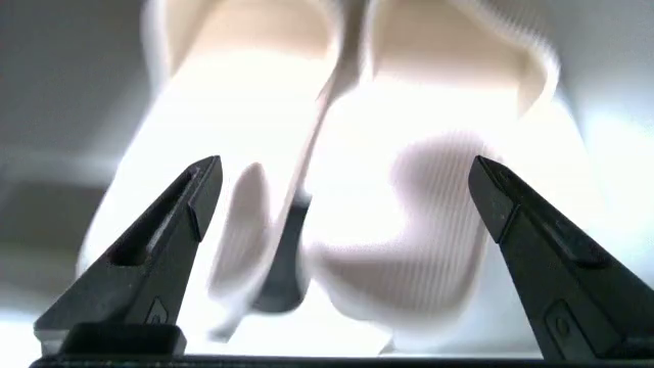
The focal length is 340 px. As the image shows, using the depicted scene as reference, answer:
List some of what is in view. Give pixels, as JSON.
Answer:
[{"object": "white slippers", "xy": [439, 175]}]

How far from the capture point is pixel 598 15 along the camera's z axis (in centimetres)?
28.2
